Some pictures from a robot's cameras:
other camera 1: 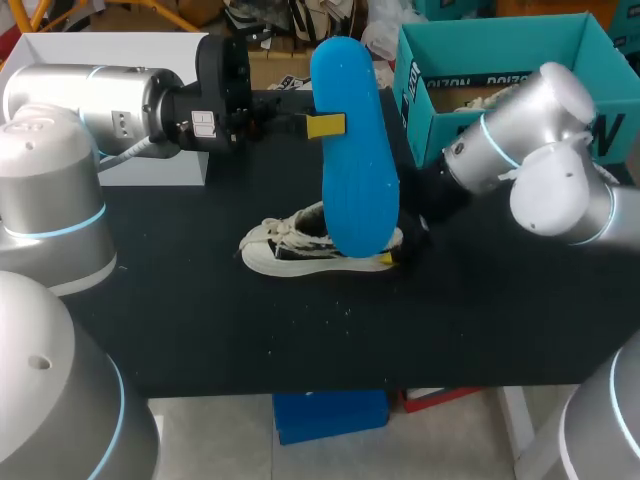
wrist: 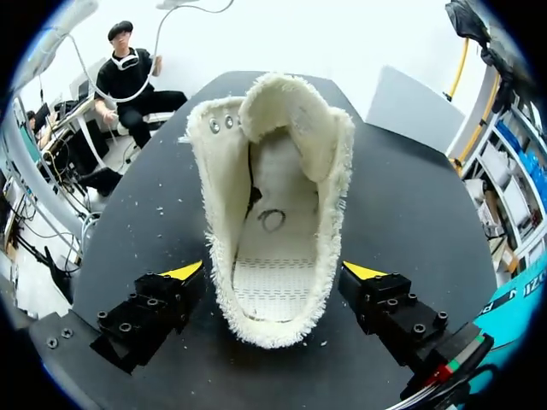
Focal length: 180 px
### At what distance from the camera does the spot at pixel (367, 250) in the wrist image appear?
15.3 cm.

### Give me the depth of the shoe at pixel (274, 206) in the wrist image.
16.4 cm.

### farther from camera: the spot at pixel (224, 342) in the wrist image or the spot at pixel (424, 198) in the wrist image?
The spot at pixel (424, 198) in the wrist image.

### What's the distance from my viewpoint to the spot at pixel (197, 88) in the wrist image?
124.7 cm.

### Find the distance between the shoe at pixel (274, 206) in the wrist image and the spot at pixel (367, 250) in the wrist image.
9.9 cm.

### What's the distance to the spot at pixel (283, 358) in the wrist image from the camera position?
9.6 cm.

